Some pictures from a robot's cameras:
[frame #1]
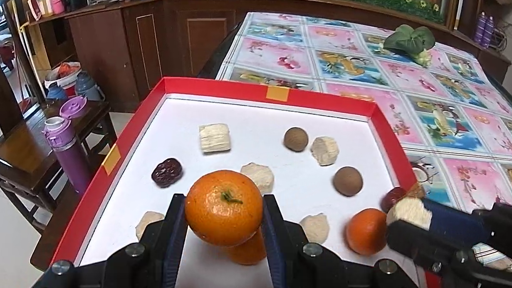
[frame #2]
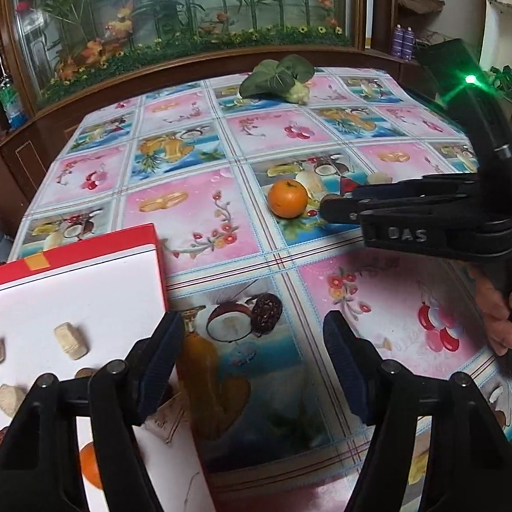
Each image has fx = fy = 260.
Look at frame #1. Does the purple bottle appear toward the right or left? left
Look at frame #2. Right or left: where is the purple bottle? right
